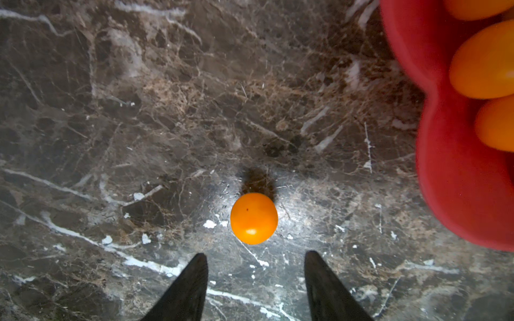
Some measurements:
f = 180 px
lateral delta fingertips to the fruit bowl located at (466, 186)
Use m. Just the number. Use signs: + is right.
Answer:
0.102
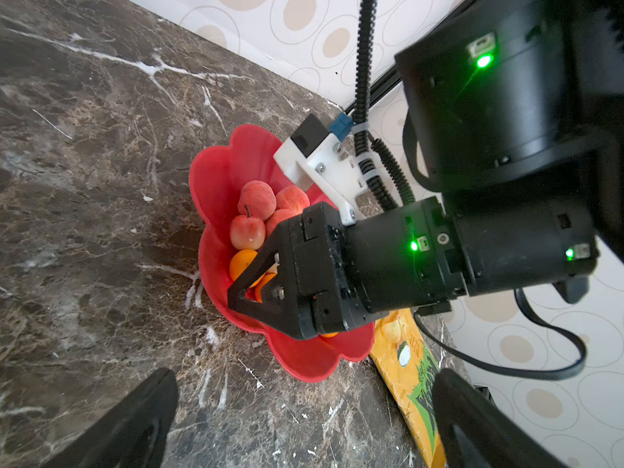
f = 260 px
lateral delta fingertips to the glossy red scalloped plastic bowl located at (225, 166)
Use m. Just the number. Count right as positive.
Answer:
-0.074
